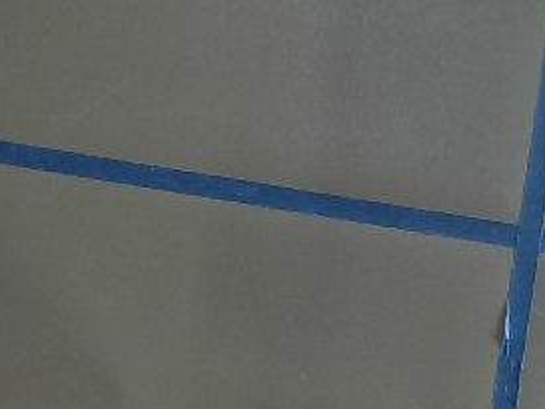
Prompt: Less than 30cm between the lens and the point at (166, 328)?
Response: no

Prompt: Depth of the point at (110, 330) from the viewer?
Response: 38.6cm

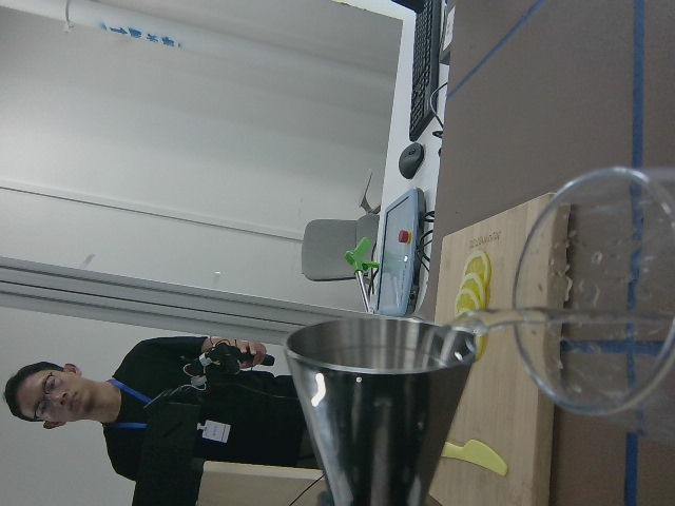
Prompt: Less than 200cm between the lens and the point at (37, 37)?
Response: no

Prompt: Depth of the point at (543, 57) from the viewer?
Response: 53.4cm

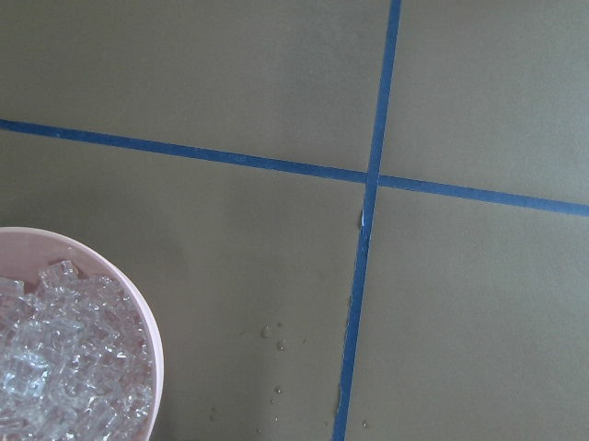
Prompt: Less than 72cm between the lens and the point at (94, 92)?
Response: yes

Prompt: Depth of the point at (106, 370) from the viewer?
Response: 31.6cm

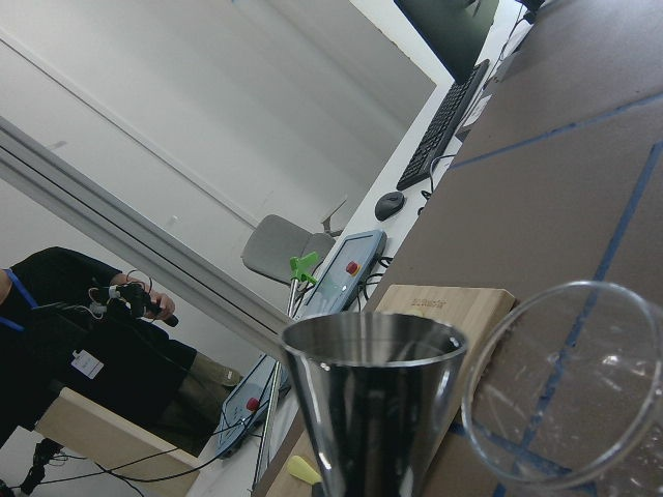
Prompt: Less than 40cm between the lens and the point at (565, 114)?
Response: no

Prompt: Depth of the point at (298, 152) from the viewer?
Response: 273.4cm

